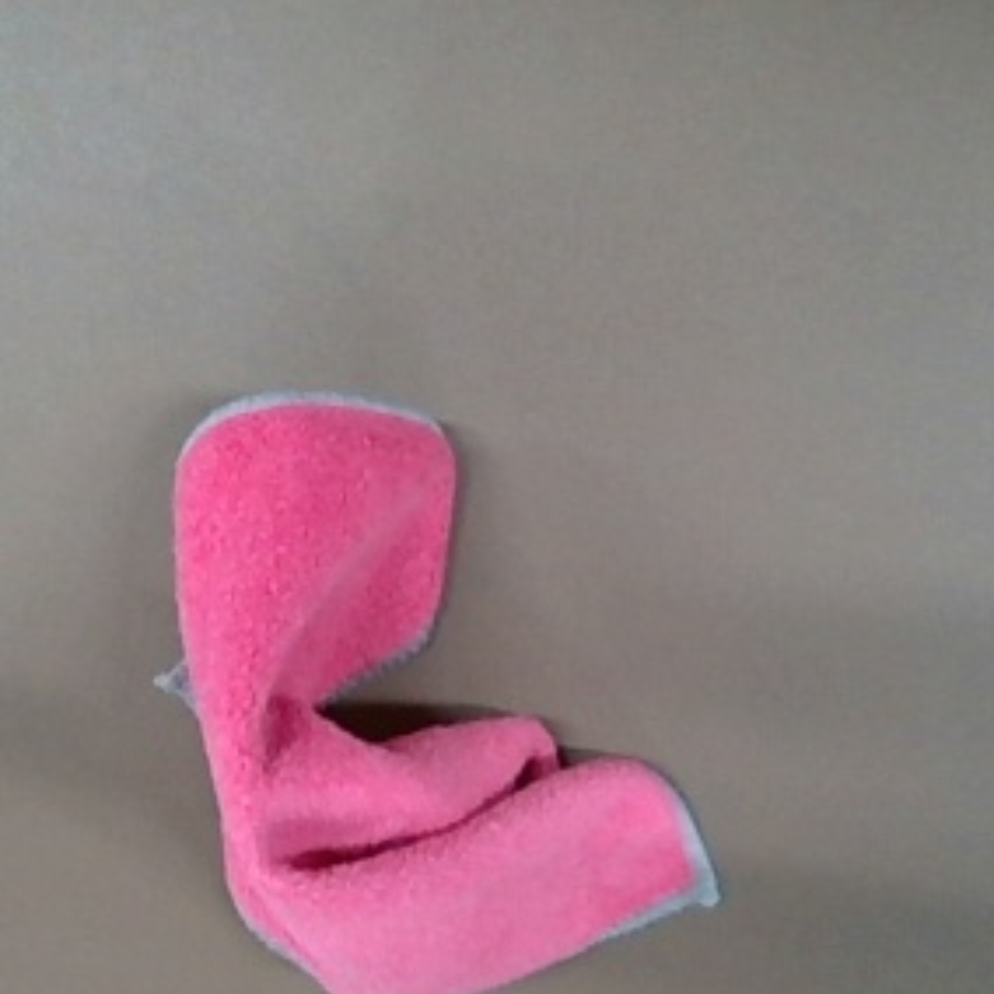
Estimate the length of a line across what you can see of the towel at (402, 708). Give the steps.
True size ≈ 16.8 cm
Edge pixels: (277, 396), (510, 978)
Size in pixels = √((510 - 277)² + (978 - 396)²) = 627 px
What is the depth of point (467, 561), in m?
0.378
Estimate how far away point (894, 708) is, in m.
0.377
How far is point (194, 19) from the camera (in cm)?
35.6
